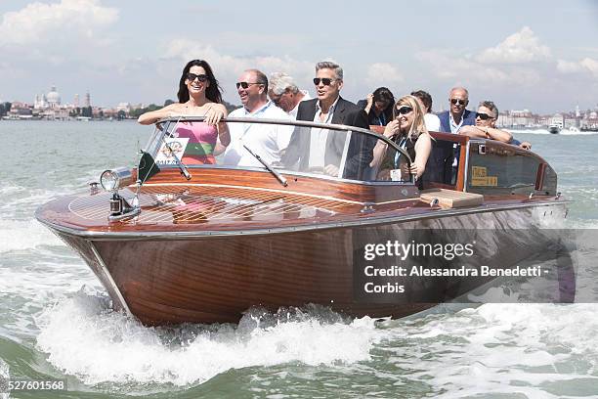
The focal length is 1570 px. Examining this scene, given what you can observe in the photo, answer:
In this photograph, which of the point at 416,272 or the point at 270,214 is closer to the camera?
the point at 270,214

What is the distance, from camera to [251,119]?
36.7ft

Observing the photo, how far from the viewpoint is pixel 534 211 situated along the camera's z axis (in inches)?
569

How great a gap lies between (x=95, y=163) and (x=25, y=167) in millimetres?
4031

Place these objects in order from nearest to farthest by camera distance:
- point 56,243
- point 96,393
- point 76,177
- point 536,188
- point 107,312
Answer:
point 96,393 < point 107,312 < point 536,188 < point 56,243 < point 76,177

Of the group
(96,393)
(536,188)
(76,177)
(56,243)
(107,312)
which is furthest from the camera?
(76,177)

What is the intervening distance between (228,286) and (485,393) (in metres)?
1.72

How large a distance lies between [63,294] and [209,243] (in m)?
5.56

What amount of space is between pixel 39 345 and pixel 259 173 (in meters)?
1.97

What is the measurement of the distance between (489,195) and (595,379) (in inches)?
168

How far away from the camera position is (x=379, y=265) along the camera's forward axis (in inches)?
431

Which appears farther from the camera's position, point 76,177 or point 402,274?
point 76,177

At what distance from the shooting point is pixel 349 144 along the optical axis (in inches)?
425

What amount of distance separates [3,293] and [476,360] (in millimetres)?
5236

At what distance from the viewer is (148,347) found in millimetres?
10031

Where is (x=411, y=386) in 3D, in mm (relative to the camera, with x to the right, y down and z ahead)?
(706, 1170, 9828)

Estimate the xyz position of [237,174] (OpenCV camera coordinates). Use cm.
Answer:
(-43, -18, 1114)

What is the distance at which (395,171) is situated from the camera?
38.1 feet

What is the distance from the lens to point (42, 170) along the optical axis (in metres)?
42.1

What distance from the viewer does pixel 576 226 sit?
22.8 meters

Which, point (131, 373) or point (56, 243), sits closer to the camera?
point (131, 373)

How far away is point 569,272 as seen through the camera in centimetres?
1667

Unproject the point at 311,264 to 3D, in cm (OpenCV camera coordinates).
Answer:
(8, 42, 1007)
